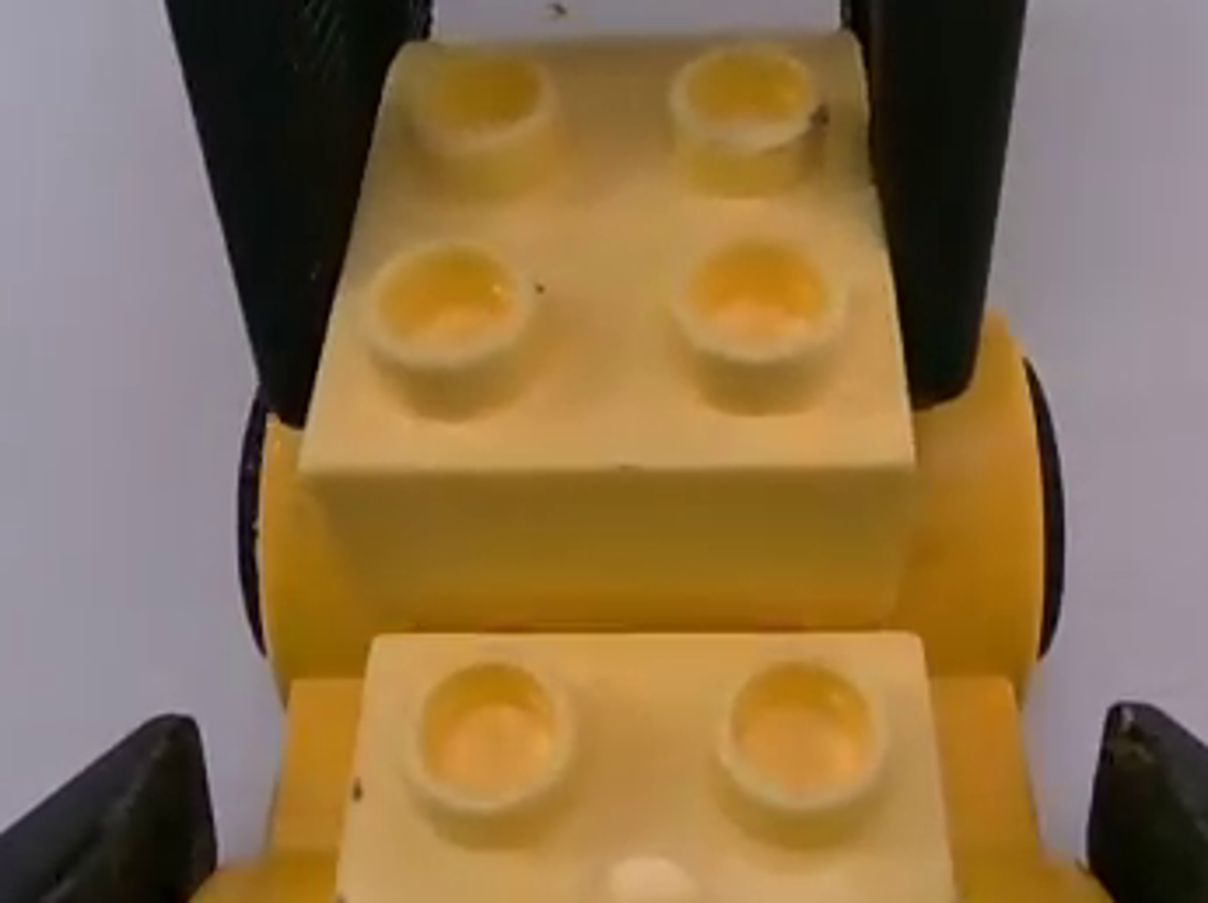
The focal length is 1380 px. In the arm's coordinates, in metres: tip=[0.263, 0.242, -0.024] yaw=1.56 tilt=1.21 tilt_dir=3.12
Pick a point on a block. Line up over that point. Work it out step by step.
Block: at (649, 876)
Spot straight below the gripper: (658, 792)
Error right in the image: about -0.001 m
Error up in the image: about -0.014 m
Image right, in the arm's axes = (cos(yaw), sin(yaw)) = (cos(1.56), sin(1.56)) = (0.011, 1.000)
Image up, in the arm's axes = (-sin(yaw), cos(yaw)) = (-1.000, 0.011)
Move = error right * image right + error up * image up = -0.001 * (0.011, 1.000) + (-0.014) * (-1.000, 0.011) = (0.014, -0.001) m
Target = tip + move = (0.263, 0.242) + (0.014, -0.001) = (0.277, 0.241) m
Distance to move = sqrt(0.014^2 + (-0.001)^2) = 0.014 m
Lined up already (within 0.02 m)? 0.014 < 0.02, so yes
